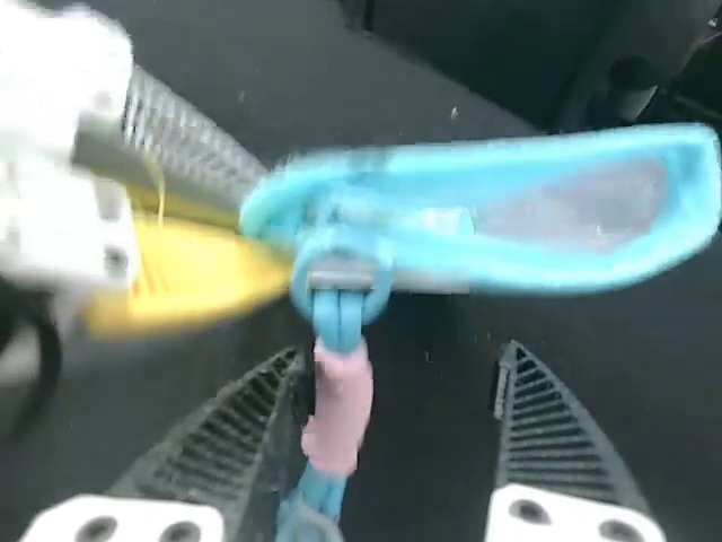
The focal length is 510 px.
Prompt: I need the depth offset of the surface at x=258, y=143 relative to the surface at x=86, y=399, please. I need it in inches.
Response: ~5.9 inches

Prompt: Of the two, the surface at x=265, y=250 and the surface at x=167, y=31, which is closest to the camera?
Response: the surface at x=265, y=250

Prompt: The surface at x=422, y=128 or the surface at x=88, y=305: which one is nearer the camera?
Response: the surface at x=88, y=305

